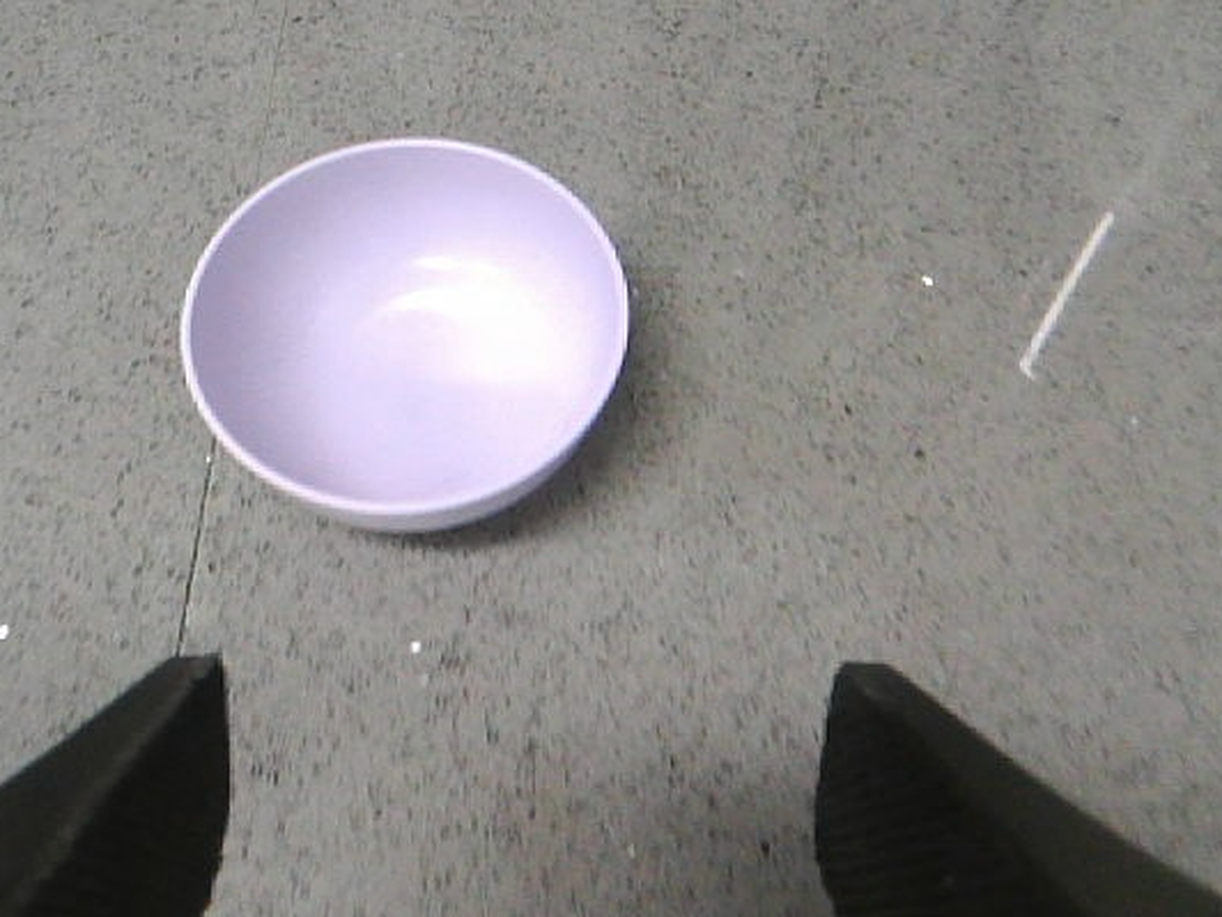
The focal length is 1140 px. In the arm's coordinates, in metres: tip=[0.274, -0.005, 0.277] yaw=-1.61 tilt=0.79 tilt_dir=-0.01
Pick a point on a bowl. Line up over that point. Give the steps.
Bowl: at (405, 311)
Going straight down, the gripper lands at: (542, 886)
Gap right in the picture ≈ -0.047 m
Gap up in the picture ≈ 0.184 m
Picture right, in the arm's axes = (cos(yaw), sin(yaw)) = (cos(-1.61), sin(-1.61)) = (-0.039, -0.999)
Picture up, in the arm's axes = (-sin(yaw), cos(yaw)) = (0.999, -0.039)
Move = gap right × picture right + gap up × picture up = -0.047 × (-0.039, -0.999) + 0.184 × (0.999, -0.039) = (0.186, 0.040) m
Target = tip + move = (0.274, -0.005) + (0.186, 0.040) = (0.460, 0.035) m
Distance to move = √(0.186² + 0.040²) = 0.190 m
Already lined up (within 0.02 m)? 0.190 ≥ 0.02, so no
